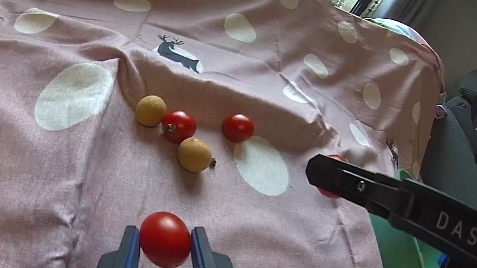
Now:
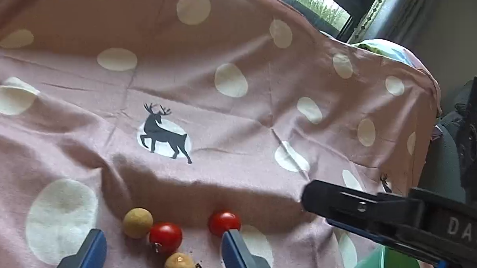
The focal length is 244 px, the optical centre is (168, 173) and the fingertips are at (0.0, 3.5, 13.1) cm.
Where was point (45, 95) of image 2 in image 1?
[65, 17]
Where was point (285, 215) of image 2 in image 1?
[296, 135]
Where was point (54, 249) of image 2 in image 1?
[62, 117]
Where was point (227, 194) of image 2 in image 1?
[240, 99]
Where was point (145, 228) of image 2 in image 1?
[158, 114]
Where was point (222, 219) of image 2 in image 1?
[236, 121]
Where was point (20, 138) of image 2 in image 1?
[38, 43]
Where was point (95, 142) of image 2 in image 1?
[112, 43]
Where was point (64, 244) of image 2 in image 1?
[74, 112]
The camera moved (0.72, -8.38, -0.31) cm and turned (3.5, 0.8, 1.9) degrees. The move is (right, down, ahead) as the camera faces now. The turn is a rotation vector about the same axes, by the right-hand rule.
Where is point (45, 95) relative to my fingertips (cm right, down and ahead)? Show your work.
In image 1: (65, 17)
Lens distortion: too large to triangulate
Depth ≈ 25.5 cm
Right of the camera ≈ -14.6 cm
Down from the camera ≈ -9.4 cm
From the fingertips = (right, down, depth) - fingertips = (-14.6, -9.4, 25.5) - (0.0, 3.5, 13.1) = (-14.6, -12.9, 12.4) cm
Between the fingers? no
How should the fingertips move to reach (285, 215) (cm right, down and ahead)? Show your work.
In image 1: (296, 135)
Lens distortion: too large to triangulate
Depth ≈ 25.9 cm
Right of the camera ≈ 13.7 cm
Down from the camera ≈ 4.9 cm
From the fingertips = (right, down, depth) - fingertips = (13.7, 4.9, 25.9) - (0.0, 3.5, 13.1) = (13.7, 1.4, 12.8) cm
Between the fingers? no
